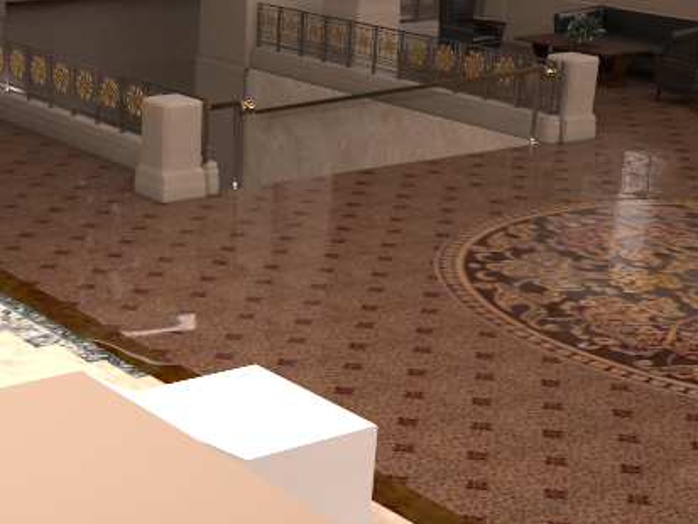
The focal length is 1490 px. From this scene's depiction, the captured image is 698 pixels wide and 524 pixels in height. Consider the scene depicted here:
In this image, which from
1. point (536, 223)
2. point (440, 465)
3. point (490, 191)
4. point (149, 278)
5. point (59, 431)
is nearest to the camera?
point (59, 431)

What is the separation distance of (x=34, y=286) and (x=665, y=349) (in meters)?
4.19

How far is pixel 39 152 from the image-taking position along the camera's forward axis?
46.1 feet

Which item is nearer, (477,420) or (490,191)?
(477,420)

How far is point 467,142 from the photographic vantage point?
16345mm

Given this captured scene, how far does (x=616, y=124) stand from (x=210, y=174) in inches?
219

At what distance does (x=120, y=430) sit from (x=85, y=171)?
824 centimetres

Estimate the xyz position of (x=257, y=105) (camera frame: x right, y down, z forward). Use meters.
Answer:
(-1.16, -1.94, 19.04)

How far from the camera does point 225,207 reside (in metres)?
12.5

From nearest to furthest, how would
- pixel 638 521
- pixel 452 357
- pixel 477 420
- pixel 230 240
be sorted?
pixel 638 521 < pixel 477 420 < pixel 452 357 < pixel 230 240

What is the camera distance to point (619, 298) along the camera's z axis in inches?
423

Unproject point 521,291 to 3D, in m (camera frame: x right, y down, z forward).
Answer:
(1.20, 0.22, 10.75)

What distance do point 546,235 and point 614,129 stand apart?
4513mm

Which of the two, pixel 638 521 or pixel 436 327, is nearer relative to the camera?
pixel 638 521

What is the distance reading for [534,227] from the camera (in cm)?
1245

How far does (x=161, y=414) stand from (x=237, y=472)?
0.69 meters

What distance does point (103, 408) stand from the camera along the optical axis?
568 cm

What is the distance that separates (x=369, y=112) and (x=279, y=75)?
172 centimetres

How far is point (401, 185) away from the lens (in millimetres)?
13562

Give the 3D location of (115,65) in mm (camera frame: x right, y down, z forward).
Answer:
(-4101, -3444, 26400)

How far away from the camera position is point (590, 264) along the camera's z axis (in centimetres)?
1150

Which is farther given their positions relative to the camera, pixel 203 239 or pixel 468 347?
pixel 203 239

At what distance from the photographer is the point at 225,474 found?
204 inches
